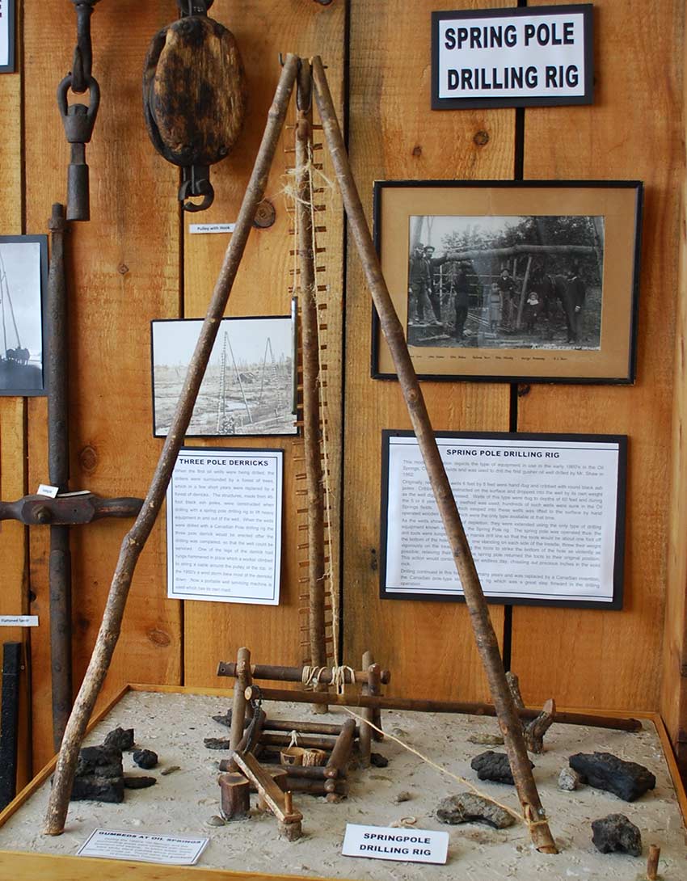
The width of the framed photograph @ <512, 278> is 0.47 m.
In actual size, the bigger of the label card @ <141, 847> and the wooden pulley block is the wooden pulley block.
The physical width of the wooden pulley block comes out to 0.18 m.
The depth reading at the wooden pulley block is 2.67 m.
